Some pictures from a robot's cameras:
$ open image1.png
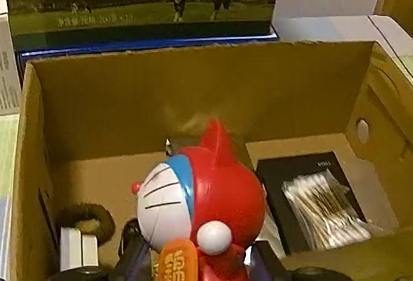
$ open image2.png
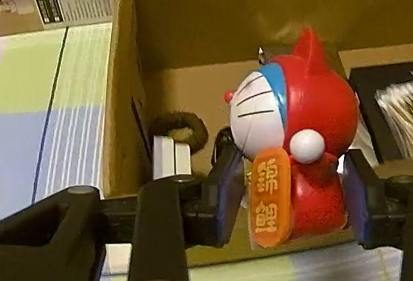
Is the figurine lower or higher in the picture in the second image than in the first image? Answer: higher
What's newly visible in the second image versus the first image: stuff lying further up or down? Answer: down
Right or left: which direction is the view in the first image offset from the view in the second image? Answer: right
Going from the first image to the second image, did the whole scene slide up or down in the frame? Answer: up
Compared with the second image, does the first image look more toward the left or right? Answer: right
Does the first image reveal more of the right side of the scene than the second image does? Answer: yes
